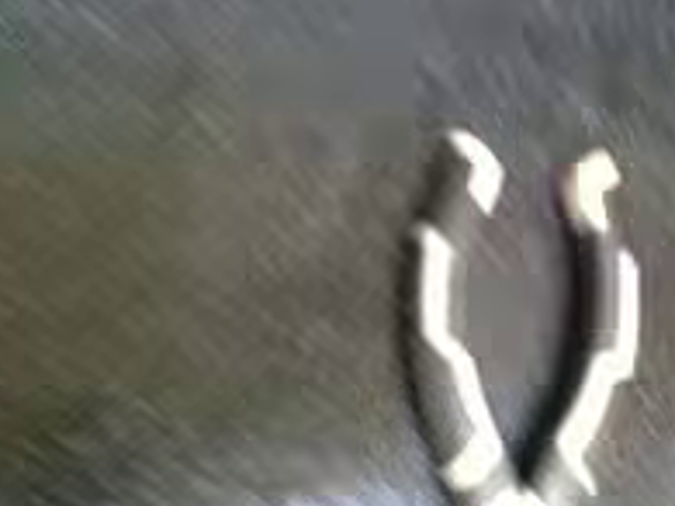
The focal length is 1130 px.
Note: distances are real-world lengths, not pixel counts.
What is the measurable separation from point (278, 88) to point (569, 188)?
0.08 metres

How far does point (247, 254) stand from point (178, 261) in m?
0.02

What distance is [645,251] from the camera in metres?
0.30

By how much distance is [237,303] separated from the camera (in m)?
0.27

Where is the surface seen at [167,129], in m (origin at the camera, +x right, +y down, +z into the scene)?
(-0.040, -0.030, 0.276)

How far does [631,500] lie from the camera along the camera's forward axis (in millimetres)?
288

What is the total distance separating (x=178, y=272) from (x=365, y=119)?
6.1 centimetres

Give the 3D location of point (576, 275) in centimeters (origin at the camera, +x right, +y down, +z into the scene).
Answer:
(6.4, 0.6, 29.5)

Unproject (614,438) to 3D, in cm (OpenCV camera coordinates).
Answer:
(7.1, 4.7, 28.8)

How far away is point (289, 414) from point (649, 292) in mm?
102

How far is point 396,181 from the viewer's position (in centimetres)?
28.7

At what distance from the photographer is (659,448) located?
0.29 metres

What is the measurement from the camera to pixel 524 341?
288 millimetres

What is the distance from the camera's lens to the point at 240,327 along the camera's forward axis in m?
0.27

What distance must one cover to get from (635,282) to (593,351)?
0.02m

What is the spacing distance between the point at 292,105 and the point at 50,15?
0.204 feet

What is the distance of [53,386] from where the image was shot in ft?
0.85

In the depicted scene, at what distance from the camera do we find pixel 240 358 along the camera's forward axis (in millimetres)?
271
